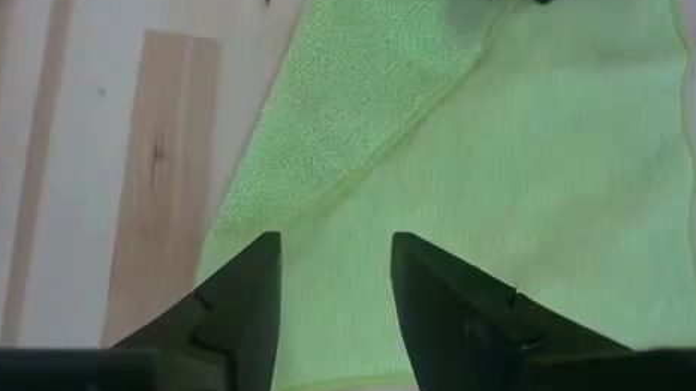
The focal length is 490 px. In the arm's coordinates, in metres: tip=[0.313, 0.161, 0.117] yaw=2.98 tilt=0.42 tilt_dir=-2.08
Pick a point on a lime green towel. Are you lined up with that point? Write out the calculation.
Lime green towel: at (473, 119)
Where the gripper would land: (272, 213)
Gap right in the picture ≈ 0.108 m
Gap up in the picture ≈ 0.049 m
Picture right, in the arm's axes = (cos(yaw), sin(yaw)) = (cos(2.98), sin(2.98)) = (-0.987, 0.161)
Picture up, in the arm's axes = (-sin(yaw), cos(yaw)) = (-0.161, -0.987)
Move = gap right × picture right + gap up × picture up = 0.108 × (-0.987, 0.161) + 0.049 × (-0.161, -0.987) = (-0.114, -0.031) m
Goal = tip + move = (0.313, 0.161) + (-0.114, -0.031) = (0.199, 0.130) m
Distance to move = √((-0.114)² + (-0.031)²) = 0.118 m
Lined up (within 0.02 m)? 0.118 ≥ 0.02, so no
